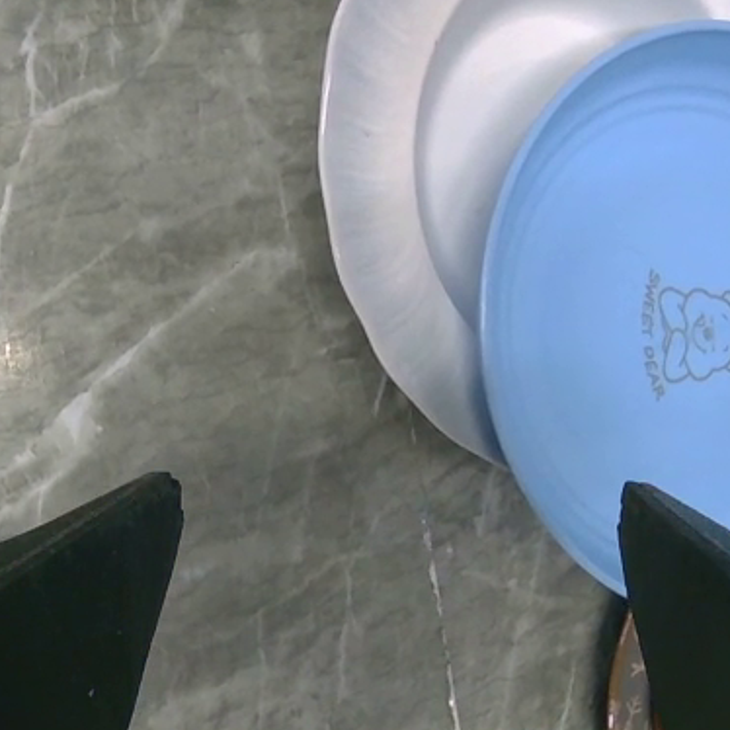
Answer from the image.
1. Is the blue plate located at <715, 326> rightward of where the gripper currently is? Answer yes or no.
Yes
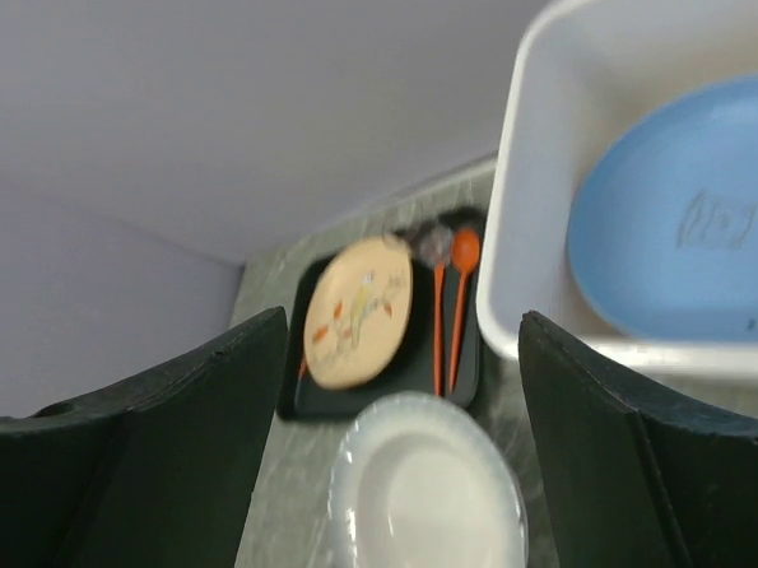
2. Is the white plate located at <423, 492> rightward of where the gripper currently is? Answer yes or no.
Yes
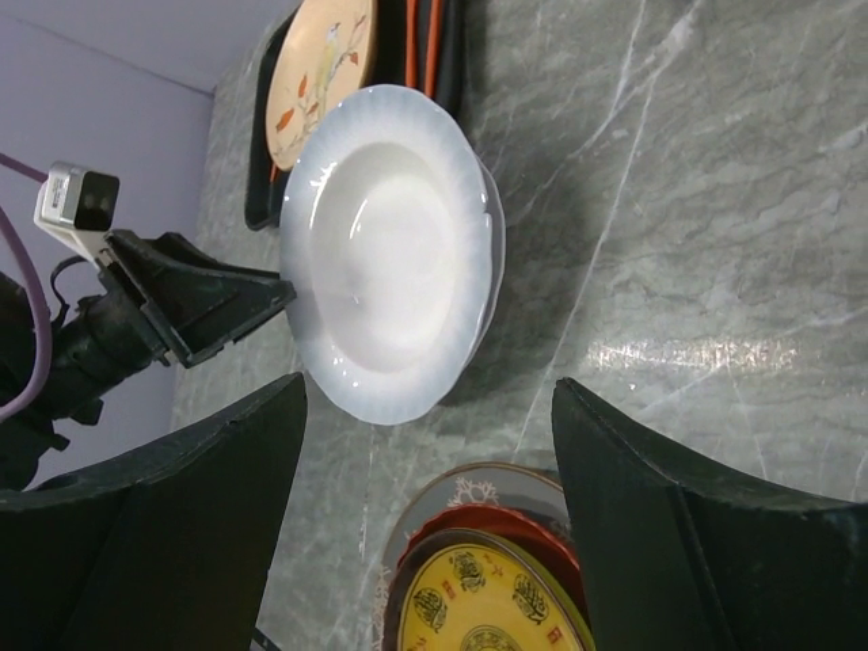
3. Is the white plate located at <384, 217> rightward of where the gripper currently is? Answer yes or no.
No
